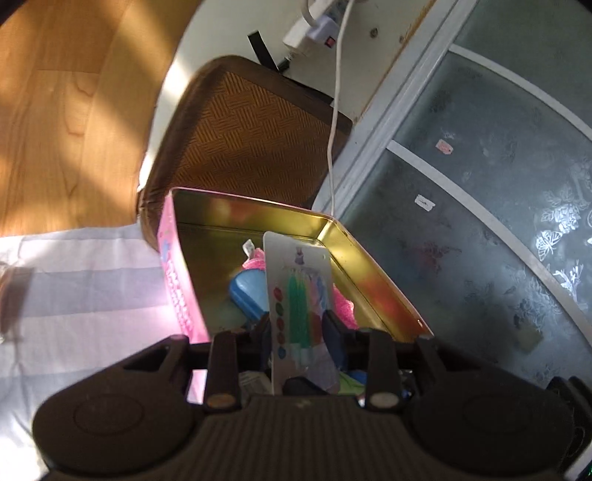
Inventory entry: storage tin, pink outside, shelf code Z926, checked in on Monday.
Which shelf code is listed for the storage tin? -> The shelf code listed for the storage tin is Z926.
How far from the camera would you say the open pink tin at (173, 259) is? -> 250 mm
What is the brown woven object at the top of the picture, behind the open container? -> The back of a chair
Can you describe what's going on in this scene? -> A black gripper is at an open pink tin with a gold interior, with a pale printed card between its fingers and blue and pink items inside the tin. The tin is by a pale striped cloth, with a wooden floor and a brown woven chair behind it. Frosted panels with floral patterns stand on the right.
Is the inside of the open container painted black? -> No, the inside of the container is a shiny gold colour.
Estimate the distance from the camera to the brown woven chair at (244, 129). -> 375 mm
